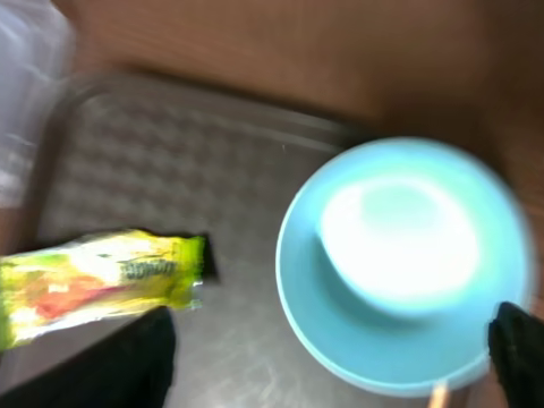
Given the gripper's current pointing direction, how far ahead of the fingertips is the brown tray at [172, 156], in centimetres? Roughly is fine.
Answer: 15
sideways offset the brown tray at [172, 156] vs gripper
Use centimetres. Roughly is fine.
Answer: 10 to the left
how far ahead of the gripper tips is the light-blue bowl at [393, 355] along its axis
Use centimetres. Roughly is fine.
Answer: 8
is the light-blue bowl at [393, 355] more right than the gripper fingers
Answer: yes
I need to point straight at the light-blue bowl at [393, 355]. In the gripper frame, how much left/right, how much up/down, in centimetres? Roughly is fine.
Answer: 4 to the right / 9 down
